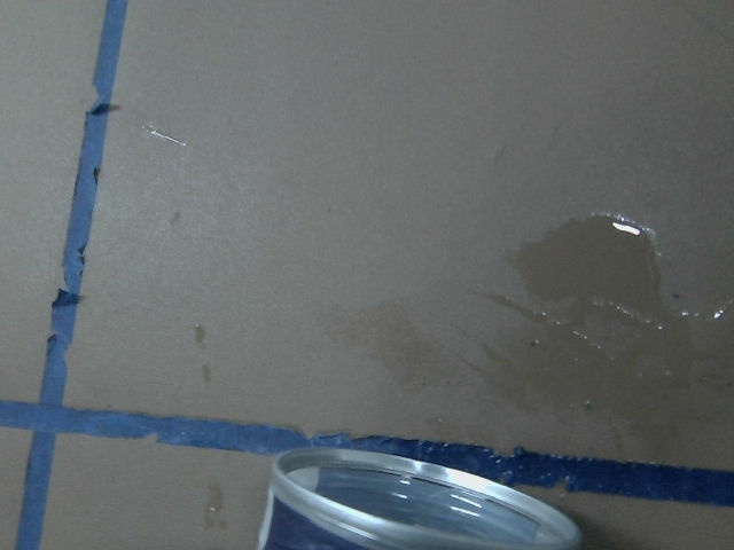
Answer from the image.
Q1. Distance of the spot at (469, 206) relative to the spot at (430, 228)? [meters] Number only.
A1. 0.016

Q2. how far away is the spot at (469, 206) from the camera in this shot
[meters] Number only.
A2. 0.189

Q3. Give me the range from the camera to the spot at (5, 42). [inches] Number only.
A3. 9.4

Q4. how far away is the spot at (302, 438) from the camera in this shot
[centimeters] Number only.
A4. 18.4

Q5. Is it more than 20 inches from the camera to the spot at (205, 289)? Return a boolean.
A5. false

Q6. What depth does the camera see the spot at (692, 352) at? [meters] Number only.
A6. 0.168

